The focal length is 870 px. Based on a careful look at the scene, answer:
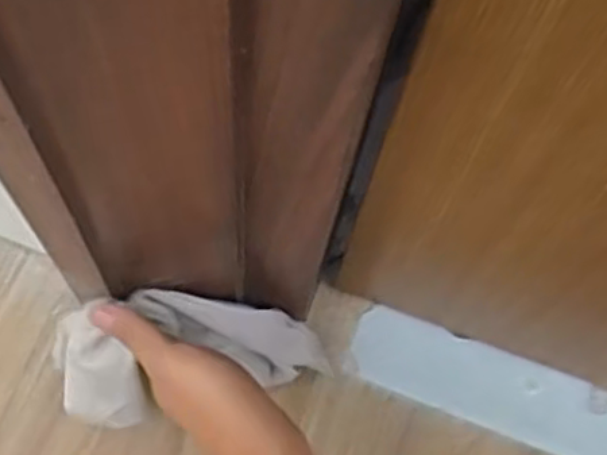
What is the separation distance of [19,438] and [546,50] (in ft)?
1.485

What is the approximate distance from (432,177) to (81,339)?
235 millimetres

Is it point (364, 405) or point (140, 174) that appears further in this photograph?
point (364, 405)

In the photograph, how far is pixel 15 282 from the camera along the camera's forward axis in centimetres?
63.0

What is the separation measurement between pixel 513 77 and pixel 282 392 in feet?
1.134

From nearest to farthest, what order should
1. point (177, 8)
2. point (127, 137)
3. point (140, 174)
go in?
point (177, 8) < point (127, 137) < point (140, 174)

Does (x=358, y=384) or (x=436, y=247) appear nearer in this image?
(x=436, y=247)

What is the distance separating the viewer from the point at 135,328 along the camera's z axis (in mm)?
473

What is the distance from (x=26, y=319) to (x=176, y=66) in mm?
373

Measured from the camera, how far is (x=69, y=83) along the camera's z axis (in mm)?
311

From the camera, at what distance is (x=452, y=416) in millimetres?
613

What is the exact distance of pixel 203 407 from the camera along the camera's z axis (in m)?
0.441

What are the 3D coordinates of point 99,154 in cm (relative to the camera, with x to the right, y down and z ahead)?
(-8.9, -3.2, 37.7)

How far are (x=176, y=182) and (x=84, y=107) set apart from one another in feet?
0.264

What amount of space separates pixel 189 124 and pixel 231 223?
0.111 metres

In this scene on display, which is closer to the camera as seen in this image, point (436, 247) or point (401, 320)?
point (436, 247)

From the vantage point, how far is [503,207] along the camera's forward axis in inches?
16.78

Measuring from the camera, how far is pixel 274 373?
0.586 m

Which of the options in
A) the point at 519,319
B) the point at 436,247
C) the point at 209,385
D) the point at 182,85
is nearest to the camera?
the point at 182,85

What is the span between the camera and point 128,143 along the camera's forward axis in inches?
14.47

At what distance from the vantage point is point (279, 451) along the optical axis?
17.46 inches

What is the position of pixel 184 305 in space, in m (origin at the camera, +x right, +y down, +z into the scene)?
(-0.077, 0.050, 0.559)

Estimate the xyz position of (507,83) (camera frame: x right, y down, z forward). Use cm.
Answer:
(7.6, -5.4, 33.0)
